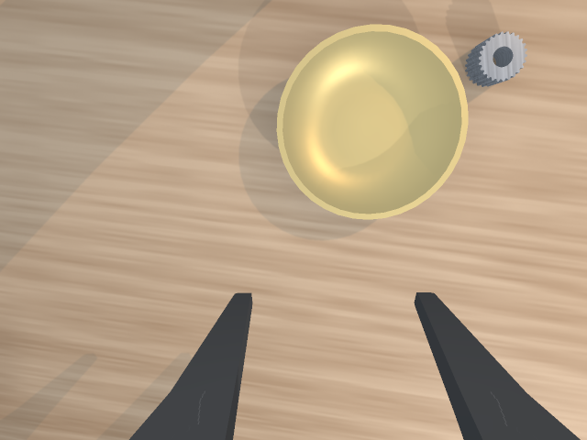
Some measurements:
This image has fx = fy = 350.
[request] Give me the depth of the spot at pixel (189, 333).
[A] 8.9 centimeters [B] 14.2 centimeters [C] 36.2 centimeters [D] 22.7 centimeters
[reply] [D] 22.7 centimeters
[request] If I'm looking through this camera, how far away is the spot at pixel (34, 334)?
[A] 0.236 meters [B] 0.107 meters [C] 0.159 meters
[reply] [A] 0.236 meters
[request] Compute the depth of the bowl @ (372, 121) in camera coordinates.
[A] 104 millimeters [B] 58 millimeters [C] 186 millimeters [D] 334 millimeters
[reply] [C] 186 millimeters
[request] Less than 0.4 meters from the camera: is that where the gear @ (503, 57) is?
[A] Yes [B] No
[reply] [A] Yes
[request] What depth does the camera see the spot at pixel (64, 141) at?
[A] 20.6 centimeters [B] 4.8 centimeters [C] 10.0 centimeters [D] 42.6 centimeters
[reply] [A] 20.6 centimeters
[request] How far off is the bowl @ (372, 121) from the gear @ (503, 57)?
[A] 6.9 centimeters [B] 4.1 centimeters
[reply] [A] 6.9 centimeters
